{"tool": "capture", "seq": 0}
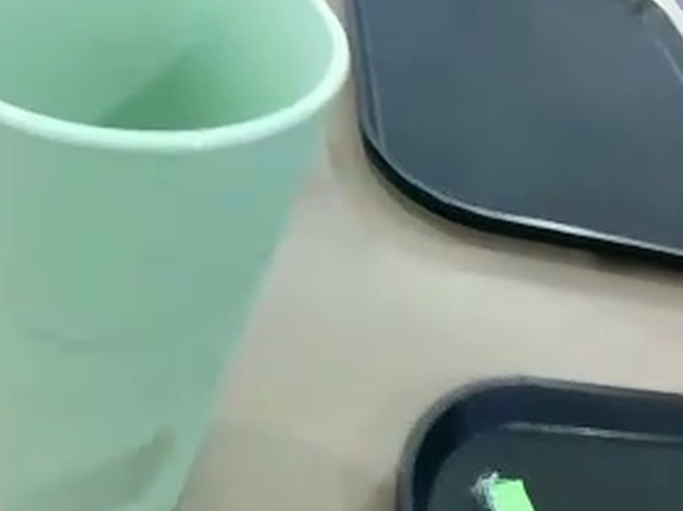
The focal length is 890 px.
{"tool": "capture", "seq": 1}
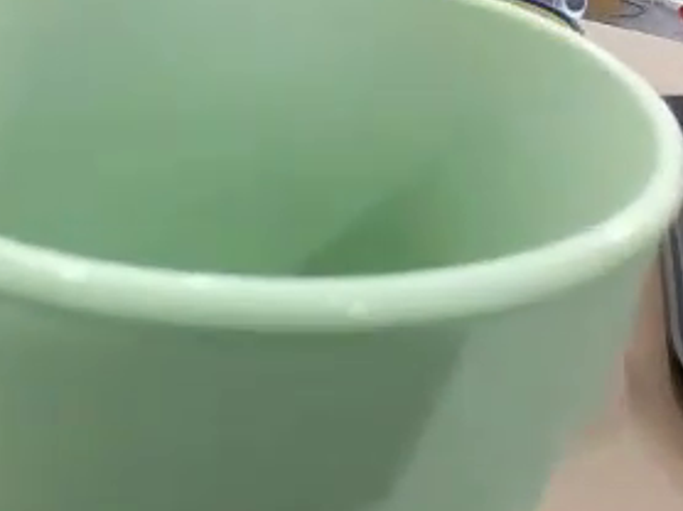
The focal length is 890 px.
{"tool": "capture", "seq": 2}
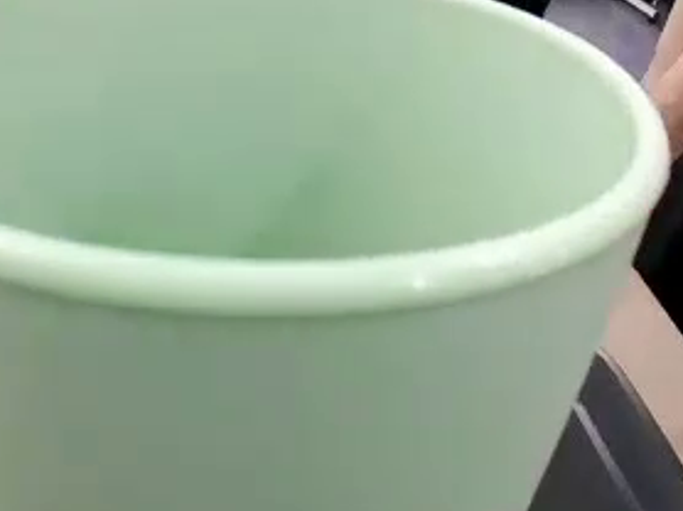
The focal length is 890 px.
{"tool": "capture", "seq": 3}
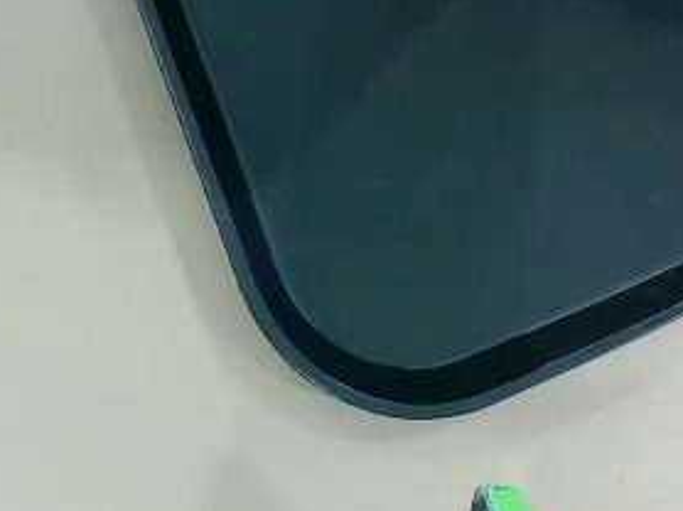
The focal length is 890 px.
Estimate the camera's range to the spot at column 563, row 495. The depth is 29 cm.
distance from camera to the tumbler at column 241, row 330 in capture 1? I'd say 5 cm.
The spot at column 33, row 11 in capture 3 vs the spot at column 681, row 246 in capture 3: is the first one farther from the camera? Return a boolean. false
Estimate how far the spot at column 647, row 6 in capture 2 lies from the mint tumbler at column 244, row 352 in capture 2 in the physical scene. roughly 416 cm
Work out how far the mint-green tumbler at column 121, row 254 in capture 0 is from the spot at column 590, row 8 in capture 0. 57 cm
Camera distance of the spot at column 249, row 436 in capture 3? Somewhere near 27 cm.
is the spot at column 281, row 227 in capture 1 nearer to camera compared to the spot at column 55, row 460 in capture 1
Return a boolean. false
